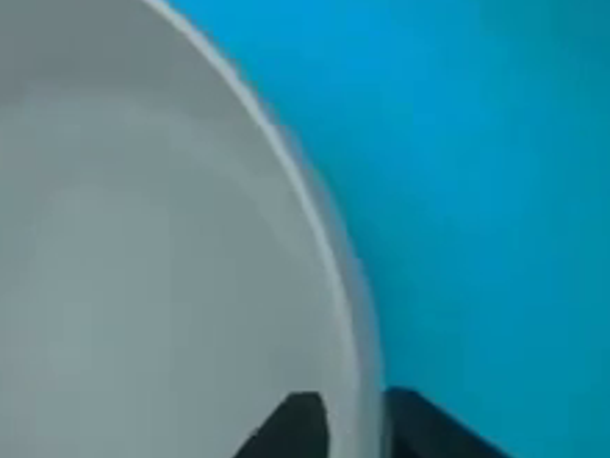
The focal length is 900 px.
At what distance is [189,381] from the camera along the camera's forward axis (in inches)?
7.04

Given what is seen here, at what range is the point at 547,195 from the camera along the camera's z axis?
165 millimetres

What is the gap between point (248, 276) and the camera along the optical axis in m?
0.174

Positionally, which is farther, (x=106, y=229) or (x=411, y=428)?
(x=106, y=229)

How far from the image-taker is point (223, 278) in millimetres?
176

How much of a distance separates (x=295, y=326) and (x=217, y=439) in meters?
0.029

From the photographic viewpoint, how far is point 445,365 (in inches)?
6.97

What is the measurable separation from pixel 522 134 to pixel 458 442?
90mm

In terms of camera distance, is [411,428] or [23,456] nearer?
[411,428]

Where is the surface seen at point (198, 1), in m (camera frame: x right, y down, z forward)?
(-0.023, -0.048, 0.194)

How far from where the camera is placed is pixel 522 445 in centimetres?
16.9

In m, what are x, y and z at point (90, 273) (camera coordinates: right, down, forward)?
(-0.045, 0.009, 0.186)

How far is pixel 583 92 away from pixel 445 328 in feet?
0.167

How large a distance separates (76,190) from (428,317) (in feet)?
0.250

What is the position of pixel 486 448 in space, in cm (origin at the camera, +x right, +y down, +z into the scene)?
(1.8, 2.1, 8.7)

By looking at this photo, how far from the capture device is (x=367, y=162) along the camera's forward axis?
181 mm

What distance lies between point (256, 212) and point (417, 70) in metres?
0.041

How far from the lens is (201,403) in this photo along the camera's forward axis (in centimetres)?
17.8

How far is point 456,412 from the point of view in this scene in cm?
17.6

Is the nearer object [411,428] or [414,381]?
[411,428]

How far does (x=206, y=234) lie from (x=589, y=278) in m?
0.072
